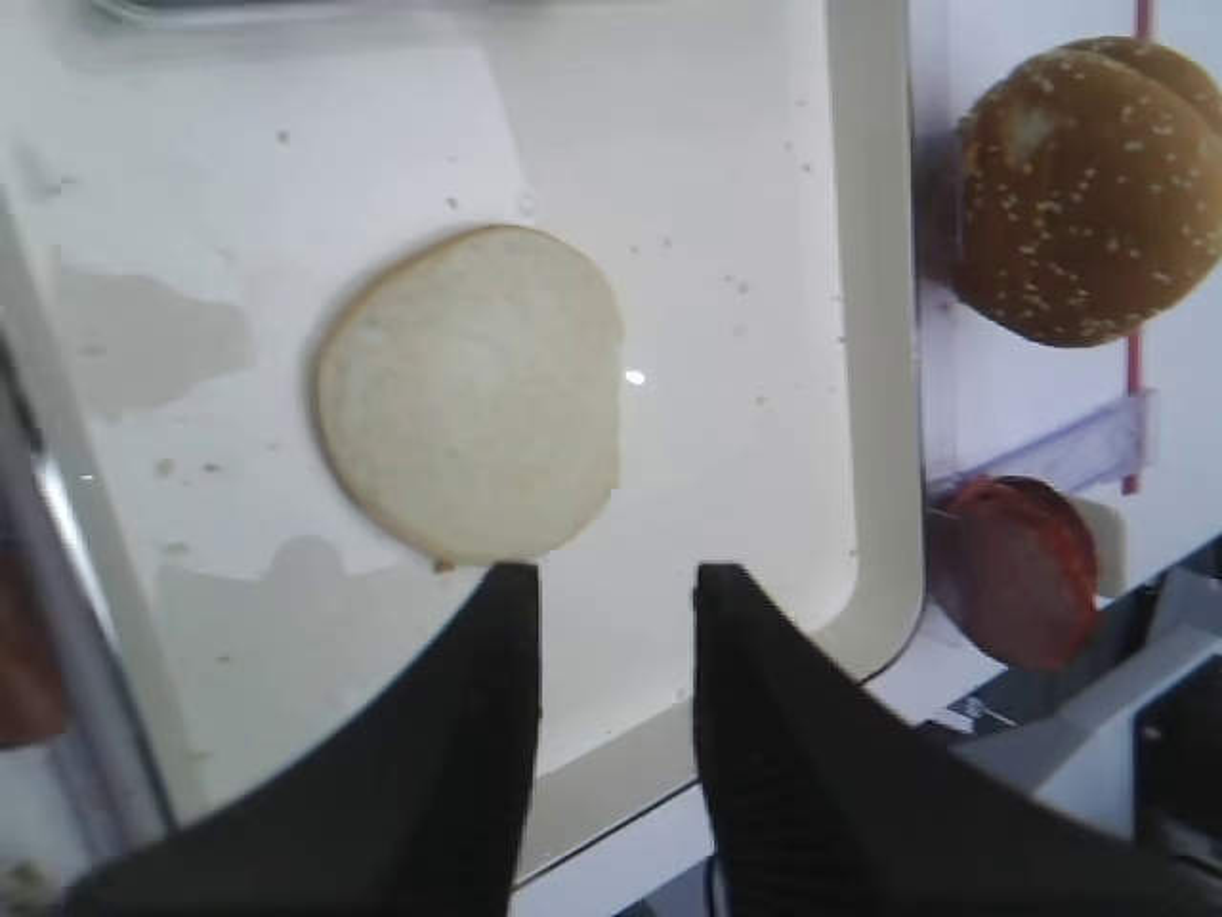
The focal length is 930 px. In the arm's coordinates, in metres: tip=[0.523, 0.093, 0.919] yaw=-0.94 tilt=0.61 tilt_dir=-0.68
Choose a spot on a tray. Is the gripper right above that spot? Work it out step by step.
Tray: pixel (210, 182)
Going straight down, the gripper lands at: (304, 429)
Offset right in the picture ≈ -0.016 m
Offset up in the picture ≈ 0.058 m
Picture right, in the arm's axes = (cos(yaw), sin(yaw)) = (cos(-0.94), sin(-0.94)) = (0.590, -0.808)
Picture up, in the arm's axes = (-sin(yaw), cos(yaw)) = (0.808, 0.590)
Move = offset right × picture right + offset up × picture up = -0.016 × (0.590, -0.808) + 0.058 × (0.808, 0.590) = (0.037, 0.047) m
Target = tip + move = (0.523, 0.093) + (0.037, 0.047) = (0.560, 0.140) m
Length of the move = √(0.037² + 0.047²) = 0.060 m
Lined up (within 0.02 m)? 0.060 ≥ 0.02, so no
